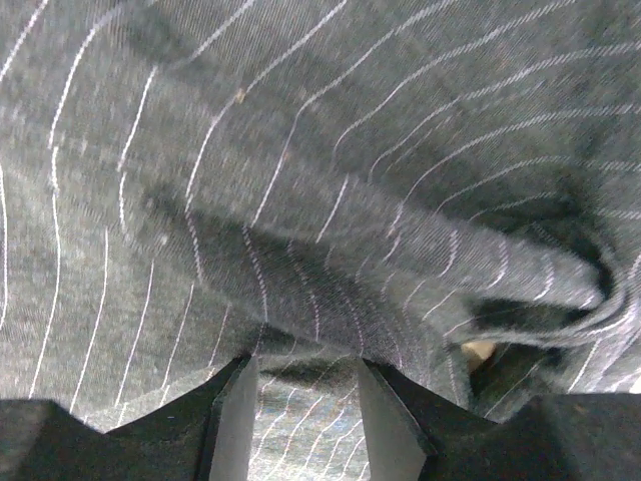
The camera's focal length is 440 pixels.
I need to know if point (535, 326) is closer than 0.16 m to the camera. Yes.
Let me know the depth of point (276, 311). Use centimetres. 12.7 cm.
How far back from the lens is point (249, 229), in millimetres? 121 mm.
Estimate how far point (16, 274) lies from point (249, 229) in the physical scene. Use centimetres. 6.8 cm.
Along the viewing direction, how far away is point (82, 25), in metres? 0.093 m.
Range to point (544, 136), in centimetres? 10.9 cm.
